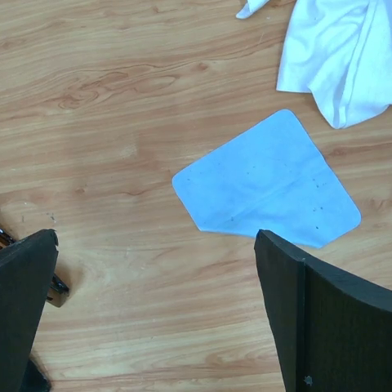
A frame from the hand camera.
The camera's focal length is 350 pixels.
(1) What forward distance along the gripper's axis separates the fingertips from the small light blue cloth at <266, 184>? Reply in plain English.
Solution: The remaining forward travel before the fingers are even with the small light blue cloth at <266, 184> is 5.9 inches.
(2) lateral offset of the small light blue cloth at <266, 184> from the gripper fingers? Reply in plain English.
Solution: The side offset from the fingertips to the small light blue cloth at <266, 184> works out to 4.0 inches to the right.
